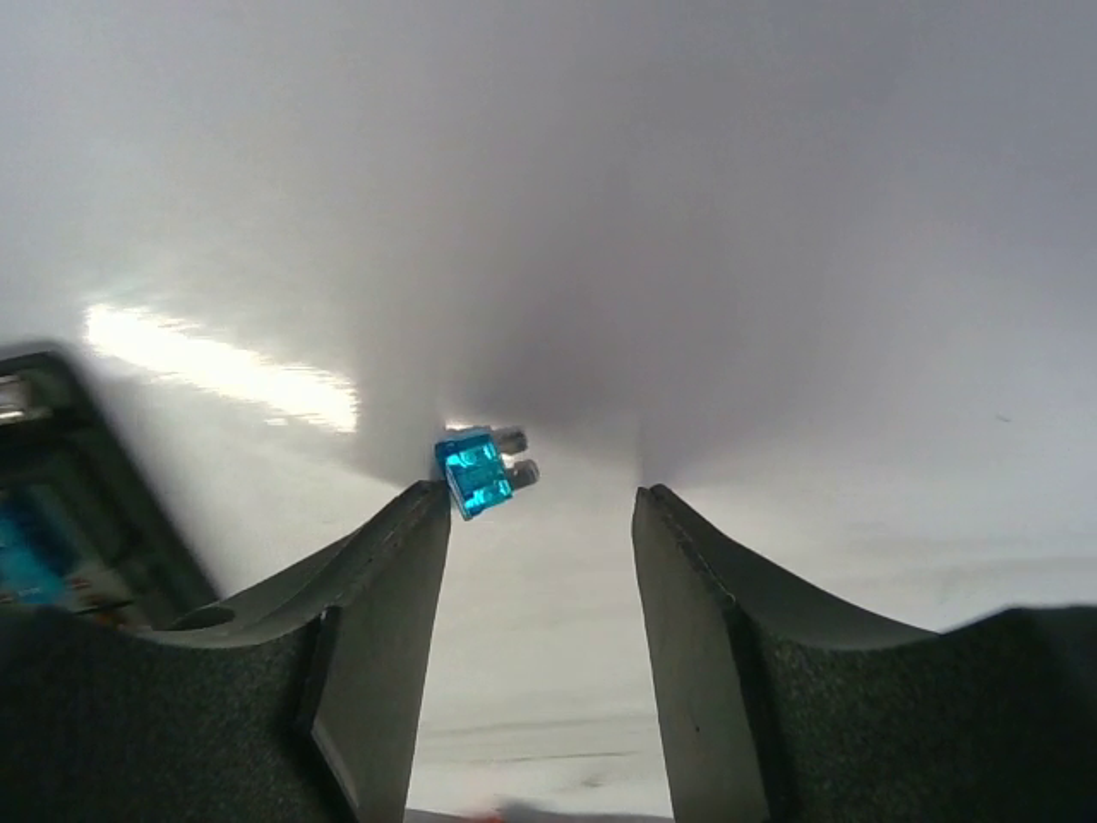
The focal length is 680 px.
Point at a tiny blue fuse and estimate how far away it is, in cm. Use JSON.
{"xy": [473, 463], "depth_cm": 13.7}
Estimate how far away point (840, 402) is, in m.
0.143
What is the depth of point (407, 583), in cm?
10.8
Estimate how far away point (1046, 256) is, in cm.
12.9
